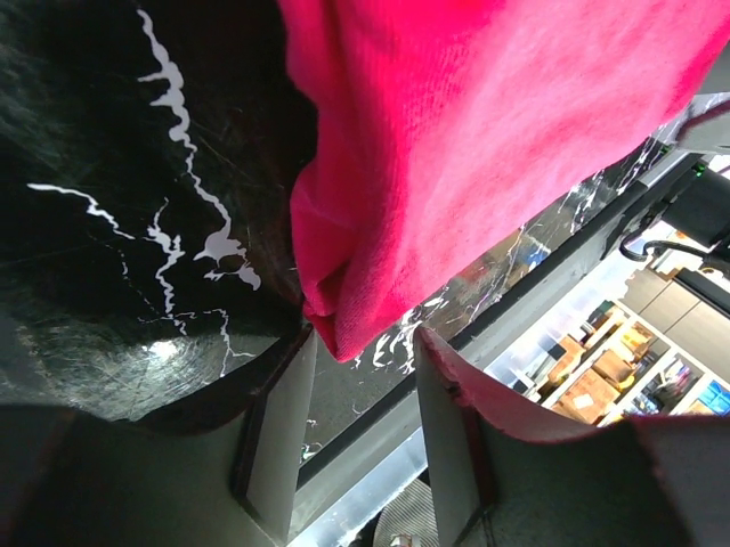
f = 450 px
Of the two, the point at (497, 319) and the point at (494, 135), the farther is the point at (497, 319).
The camera sees the point at (678, 406) at a depth of 3.416 metres.
The vector from the point at (678, 406) to the point at (494, 135) has a length of 4.211 metres.
